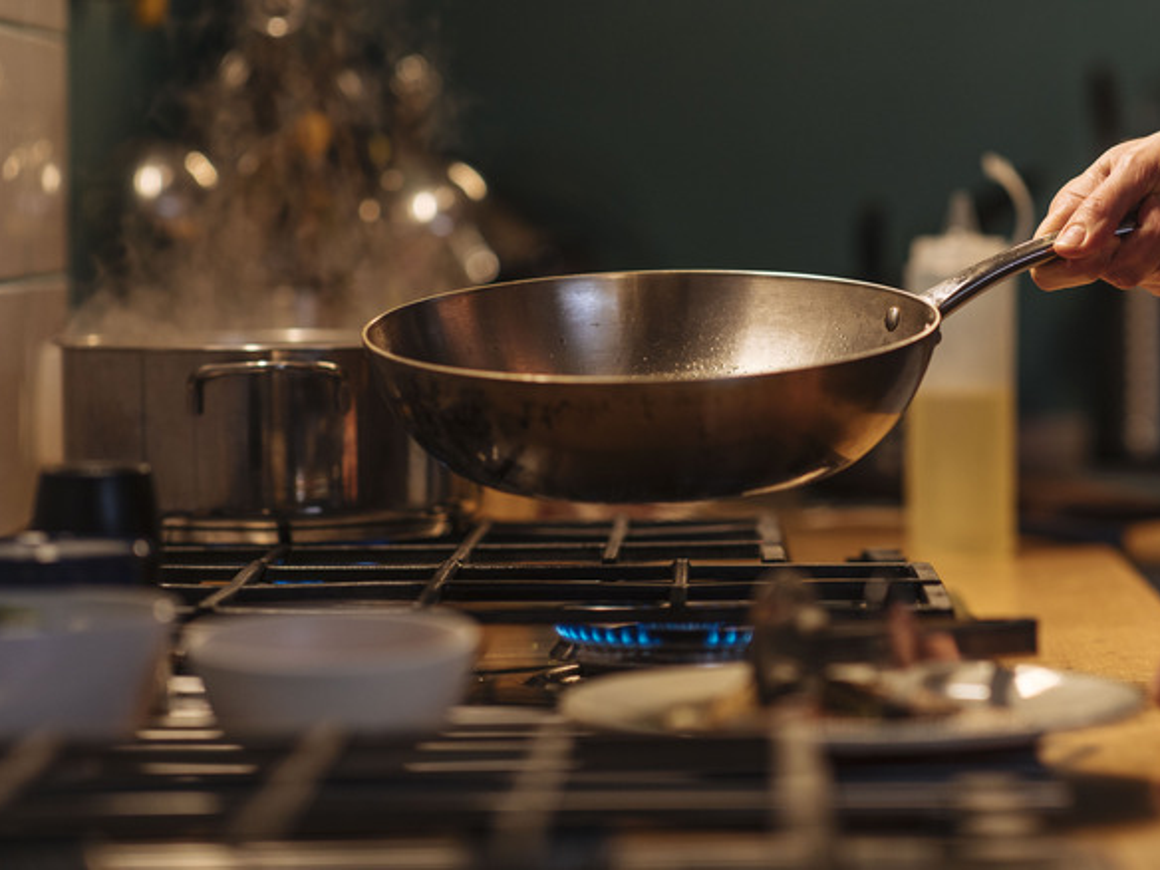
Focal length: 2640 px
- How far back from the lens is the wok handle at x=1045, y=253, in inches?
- It's 54.2 inches away.
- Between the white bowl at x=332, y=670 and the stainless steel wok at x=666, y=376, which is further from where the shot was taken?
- The stainless steel wok is farther.
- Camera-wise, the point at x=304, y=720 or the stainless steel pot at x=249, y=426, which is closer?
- The point at x=304, y=720.
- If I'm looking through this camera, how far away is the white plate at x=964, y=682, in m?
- The camera is 1.125 metres from the white plate at x=964, y=682.
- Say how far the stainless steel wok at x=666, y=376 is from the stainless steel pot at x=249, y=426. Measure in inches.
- approx 11.6 inches
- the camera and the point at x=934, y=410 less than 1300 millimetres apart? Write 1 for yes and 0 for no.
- 0
